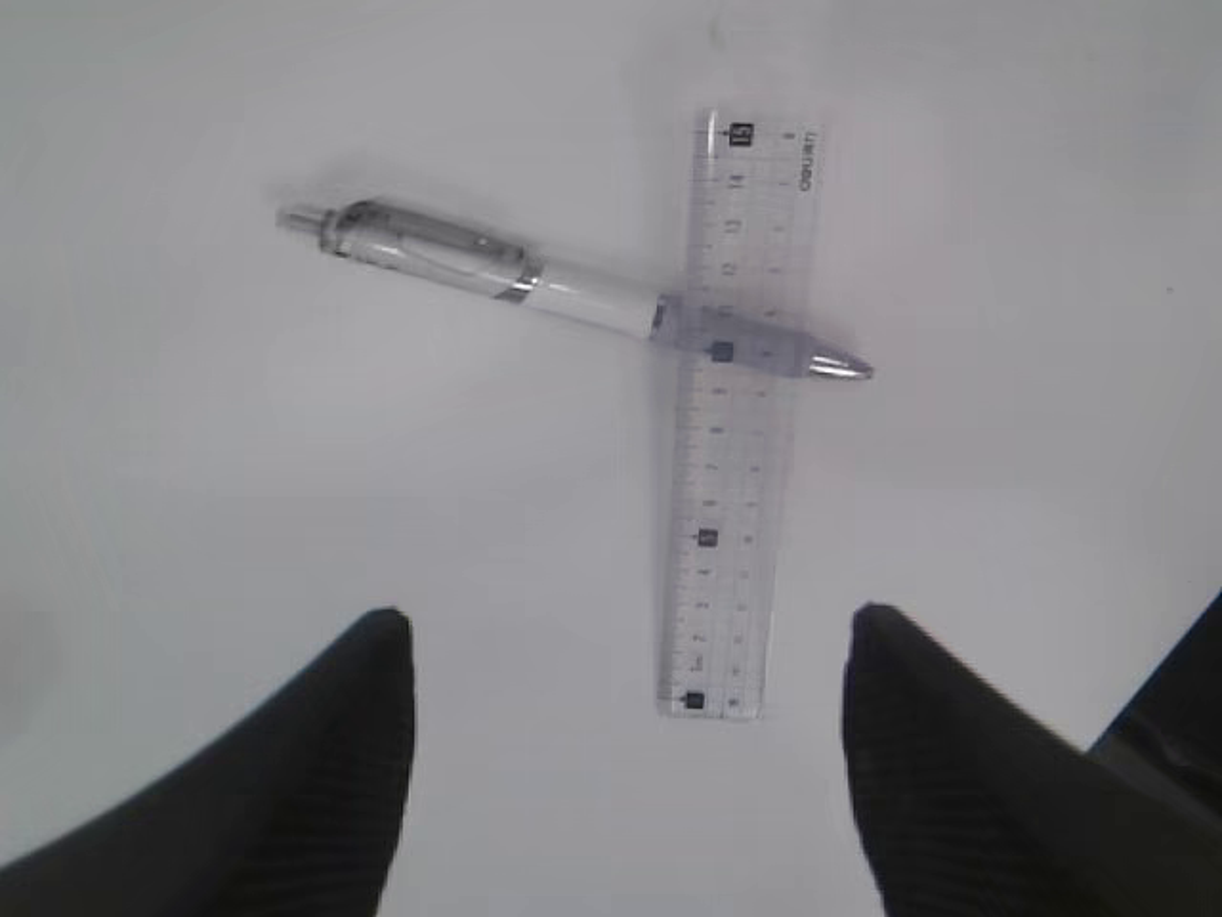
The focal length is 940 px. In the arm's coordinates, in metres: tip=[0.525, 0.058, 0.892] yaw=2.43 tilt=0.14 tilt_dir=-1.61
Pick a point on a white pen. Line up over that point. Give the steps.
White pen: at (379, 234)
Spot straight below the gripper: (666, 426)
Error right in the image ≈ -0.070 m
Error up in the image ≈ 0.048 m
Image right, in the arm's axes = (cos(yaw), sin(yaw)) = (cos(2.43), sin(2.43)) = (-0.757, 0.653)
Image up, in the arm's axes = (-sin(yaw), cos(yaw)) = (-0.653, -0.757)
Move = error right × image right + error up × image up = -0.070 × (-0.757, 0.653) + 0.048 × (-0.653, -0.757) = (0.022, -0.082) m
Target = tip + move = (0.525, 0.058) + (0.022, -0.082) = (0.547, -0.024) m
Distance to move = √(0.022² + (-0.082)²) = 0.085 m
Already lined up (within 0.02 m)? 0.085 ≥ 0.02, so no
